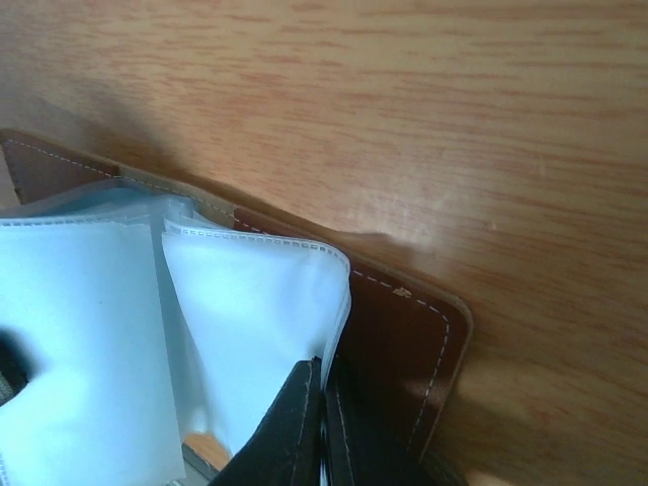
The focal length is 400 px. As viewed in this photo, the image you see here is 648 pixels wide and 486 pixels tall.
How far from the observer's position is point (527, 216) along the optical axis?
60 mm

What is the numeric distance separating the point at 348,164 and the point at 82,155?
0.10 metres

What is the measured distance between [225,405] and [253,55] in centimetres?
9.8

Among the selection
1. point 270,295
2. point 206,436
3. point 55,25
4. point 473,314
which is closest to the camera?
point 473,314

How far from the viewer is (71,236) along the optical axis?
9.2 centimetres

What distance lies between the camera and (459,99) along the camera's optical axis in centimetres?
6.0

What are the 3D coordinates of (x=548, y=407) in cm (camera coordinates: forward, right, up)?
(6.9, 4.0, -2.9)

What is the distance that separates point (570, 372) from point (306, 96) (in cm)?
6.7

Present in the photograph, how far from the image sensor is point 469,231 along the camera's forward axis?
6.6 cm

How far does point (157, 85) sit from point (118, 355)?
0.07 metres

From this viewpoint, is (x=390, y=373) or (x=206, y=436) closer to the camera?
(x=390, y=373)

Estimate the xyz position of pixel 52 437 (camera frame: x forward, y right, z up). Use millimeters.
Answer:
(107, -73, -54)

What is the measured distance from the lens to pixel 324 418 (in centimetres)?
7.6

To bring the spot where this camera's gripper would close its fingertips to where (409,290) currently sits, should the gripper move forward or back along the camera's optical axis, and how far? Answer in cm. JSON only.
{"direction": "back", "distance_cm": 1.9}

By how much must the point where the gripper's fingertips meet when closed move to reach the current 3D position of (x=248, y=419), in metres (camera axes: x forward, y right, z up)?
(0.018, -0.021, -0.018)

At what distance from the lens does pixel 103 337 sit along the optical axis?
104 mm

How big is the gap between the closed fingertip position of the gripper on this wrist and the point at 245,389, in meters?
0.03

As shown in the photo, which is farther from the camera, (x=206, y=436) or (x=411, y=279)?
(x=206, y=436)

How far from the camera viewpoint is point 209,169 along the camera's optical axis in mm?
100

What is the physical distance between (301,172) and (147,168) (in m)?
0.06

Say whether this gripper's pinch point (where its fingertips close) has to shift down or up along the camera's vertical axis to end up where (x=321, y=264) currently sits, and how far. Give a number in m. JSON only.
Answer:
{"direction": "up", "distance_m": 0.029}

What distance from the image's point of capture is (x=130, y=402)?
4.40 inches

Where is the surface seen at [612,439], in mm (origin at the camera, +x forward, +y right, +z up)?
(65, 48, -33)

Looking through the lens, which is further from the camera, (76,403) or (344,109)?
(76,403)

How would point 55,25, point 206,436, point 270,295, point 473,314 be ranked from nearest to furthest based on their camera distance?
1. point 473,314
2. point 270,295
3. point 55,25
4. point 206,436

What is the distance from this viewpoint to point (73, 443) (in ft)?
0.36
